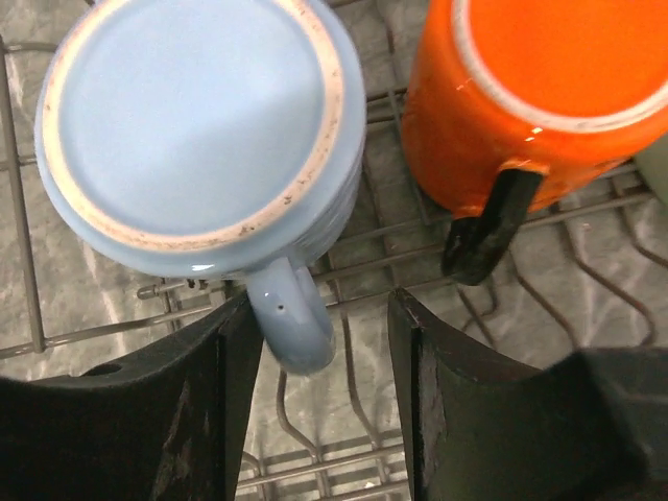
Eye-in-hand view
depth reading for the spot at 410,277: 20.5 centimetres
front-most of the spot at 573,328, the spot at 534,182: the spot at 534,182
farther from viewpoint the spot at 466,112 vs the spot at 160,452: the spot at 466,112
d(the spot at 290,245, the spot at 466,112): 6.4 centimetres
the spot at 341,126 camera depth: 11.8 centimetres
